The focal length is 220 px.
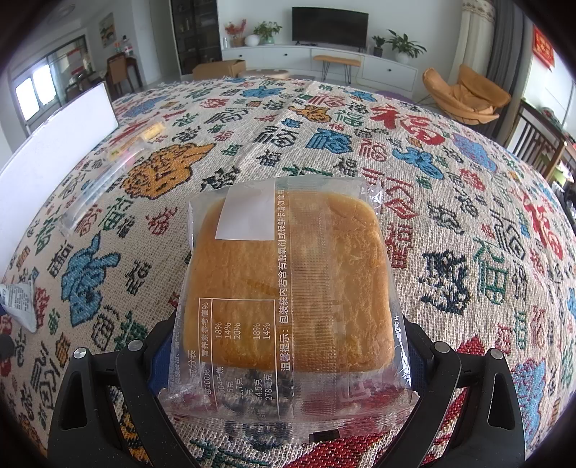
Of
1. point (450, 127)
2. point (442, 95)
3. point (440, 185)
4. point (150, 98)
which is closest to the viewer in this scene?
point (440, 185)

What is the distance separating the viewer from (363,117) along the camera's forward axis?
0.829ft

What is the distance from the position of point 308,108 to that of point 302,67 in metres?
2.458

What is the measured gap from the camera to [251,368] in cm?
6.5

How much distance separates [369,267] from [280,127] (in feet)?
0.643

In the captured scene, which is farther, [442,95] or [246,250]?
[442,95]

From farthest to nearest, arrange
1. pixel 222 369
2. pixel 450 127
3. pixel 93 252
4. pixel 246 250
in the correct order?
pixel 450 127 > pixel 93 252 > pixel 246 250 > pixel 222 369

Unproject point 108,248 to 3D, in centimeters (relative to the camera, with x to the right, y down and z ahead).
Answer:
(-13.8, 0.8, 13.4)

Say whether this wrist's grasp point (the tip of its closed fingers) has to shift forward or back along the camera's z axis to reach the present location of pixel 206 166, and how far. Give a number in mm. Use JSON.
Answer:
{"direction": "forward", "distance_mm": 56}

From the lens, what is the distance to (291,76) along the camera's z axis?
2028 mm

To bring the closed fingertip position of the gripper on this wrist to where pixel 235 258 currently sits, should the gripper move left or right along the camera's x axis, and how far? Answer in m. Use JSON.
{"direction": "left", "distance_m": 0.020}

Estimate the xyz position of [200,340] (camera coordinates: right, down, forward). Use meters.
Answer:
(-0.030, 0.036, 0.069)

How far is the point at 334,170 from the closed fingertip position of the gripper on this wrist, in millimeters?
111

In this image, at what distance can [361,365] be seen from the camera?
6.3cm

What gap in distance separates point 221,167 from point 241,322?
15.0 centimetres

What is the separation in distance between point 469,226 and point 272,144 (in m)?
0.199

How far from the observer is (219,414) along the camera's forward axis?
0.060 meters

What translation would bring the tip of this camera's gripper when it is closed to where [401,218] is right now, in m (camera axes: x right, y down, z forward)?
(0.083, -0.051, 0.016)

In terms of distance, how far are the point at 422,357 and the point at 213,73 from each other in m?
2.949

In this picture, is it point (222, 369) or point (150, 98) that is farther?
point (150, 98)

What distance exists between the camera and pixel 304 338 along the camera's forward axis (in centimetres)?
6.9

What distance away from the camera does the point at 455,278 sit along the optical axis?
0.116 m

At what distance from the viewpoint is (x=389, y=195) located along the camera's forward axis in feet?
0.528

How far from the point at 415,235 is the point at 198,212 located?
0.136 metres

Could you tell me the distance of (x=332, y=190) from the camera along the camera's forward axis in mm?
104

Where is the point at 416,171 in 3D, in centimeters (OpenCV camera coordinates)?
(12.7, -6.4, 18.1)

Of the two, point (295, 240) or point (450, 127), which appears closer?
point (295, 240)
